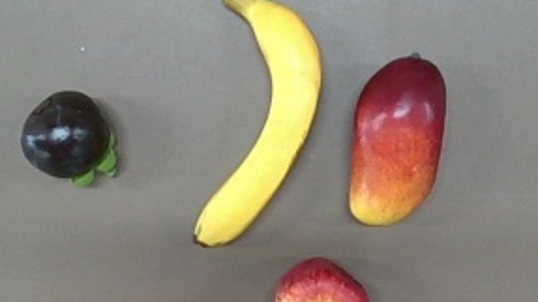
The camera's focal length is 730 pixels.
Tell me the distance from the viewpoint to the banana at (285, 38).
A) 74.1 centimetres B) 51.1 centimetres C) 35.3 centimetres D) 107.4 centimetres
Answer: B
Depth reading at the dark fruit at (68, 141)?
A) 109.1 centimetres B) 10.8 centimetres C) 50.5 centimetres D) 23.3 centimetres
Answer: C
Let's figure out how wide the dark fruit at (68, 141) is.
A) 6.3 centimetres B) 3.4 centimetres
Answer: A
